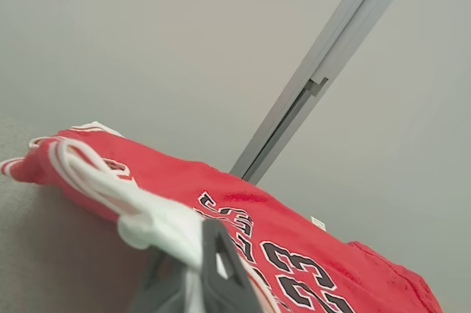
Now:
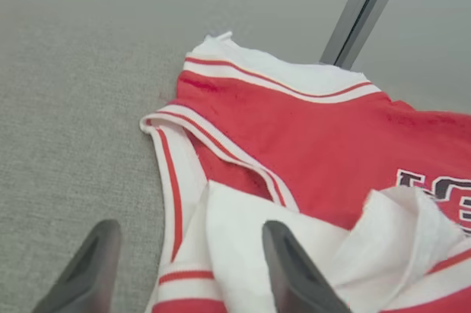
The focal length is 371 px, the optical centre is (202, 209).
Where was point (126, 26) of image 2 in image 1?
[8, 151]
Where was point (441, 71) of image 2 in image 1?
[333, 205]
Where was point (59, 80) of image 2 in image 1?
out of view
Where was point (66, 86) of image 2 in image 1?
out of view
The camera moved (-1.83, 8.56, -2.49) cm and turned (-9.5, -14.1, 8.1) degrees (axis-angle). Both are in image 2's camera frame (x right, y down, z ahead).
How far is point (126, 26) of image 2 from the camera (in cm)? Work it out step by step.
Match in image 1: (8, 151)
Lens distortion: small
With the camera's turn undone = (8, 151) rotated by (9.5, 14.1, -8.1) degrees = (99, 115)
Shift in y = 115 - 26 = 89 px
Pixels from centre = 115 - 209 = -94 px
Depth = (focal length * move down - pixels from centre * move ahead) / shift = (371 * 8.56 - (-94) * (-2.49)) / 89 = (3175.76 - 234.06) / 89 = 2941.7 / 89 = 33.1 cm
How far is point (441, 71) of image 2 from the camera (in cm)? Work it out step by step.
Match in image 1: (333, 205)
Lens distortion: too large to triangulate
Depth ≈ 69.1 cm
